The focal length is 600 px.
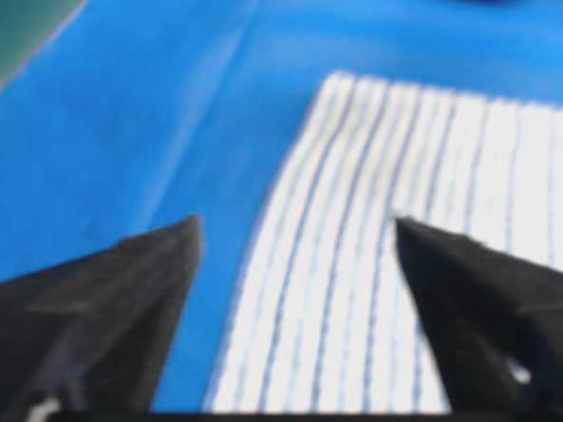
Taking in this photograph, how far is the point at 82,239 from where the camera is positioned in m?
0.39

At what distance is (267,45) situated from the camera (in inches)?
21.60

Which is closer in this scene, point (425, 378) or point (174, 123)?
point (425, 378)

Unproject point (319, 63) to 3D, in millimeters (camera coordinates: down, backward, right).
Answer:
(-131, -534, 34)

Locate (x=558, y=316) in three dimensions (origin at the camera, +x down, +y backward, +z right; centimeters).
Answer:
(1.5, -8.3, 3.8)

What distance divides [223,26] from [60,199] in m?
0.24

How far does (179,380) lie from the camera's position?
0.33 metres

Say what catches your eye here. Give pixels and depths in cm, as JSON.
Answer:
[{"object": "towel", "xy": [441, 153], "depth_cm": 46.0}]

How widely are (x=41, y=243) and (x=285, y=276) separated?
159 millimetres

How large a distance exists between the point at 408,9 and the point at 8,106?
0.38 m

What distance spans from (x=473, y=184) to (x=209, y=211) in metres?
0.19

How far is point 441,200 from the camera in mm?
427

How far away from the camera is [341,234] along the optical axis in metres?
0.40

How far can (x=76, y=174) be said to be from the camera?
0.43 metres

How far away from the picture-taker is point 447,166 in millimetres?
450

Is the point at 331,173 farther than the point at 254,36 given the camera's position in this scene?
No

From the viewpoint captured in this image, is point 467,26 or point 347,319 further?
point 467,26

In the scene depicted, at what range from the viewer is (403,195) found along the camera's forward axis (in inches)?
16.91
